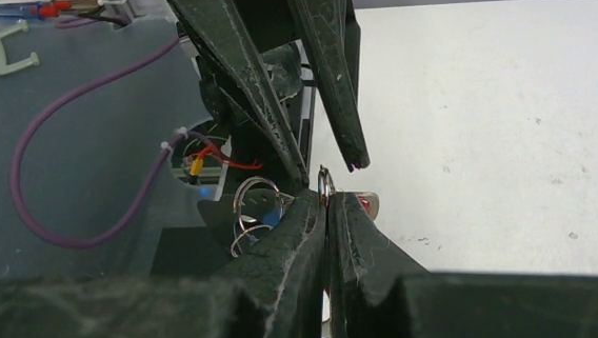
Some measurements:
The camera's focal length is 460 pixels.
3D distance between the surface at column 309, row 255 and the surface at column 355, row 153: 72 mm
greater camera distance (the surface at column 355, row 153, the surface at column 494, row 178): the surface at column 494, row 178
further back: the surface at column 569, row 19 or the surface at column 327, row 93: the surface at column 569, row 19
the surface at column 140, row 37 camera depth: 668 mm
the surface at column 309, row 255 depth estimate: 92 mm
